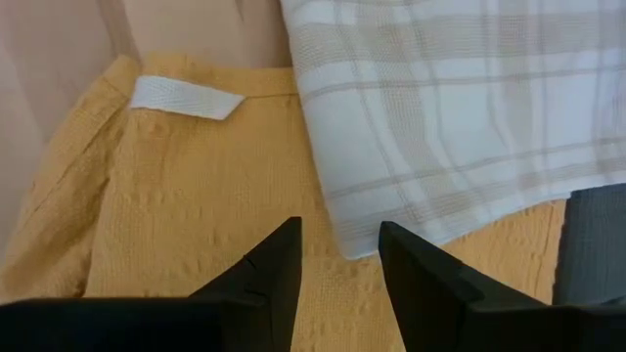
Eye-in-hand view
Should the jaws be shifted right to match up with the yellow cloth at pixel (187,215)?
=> no
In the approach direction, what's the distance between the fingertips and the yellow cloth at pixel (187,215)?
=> 1.6 centimeters
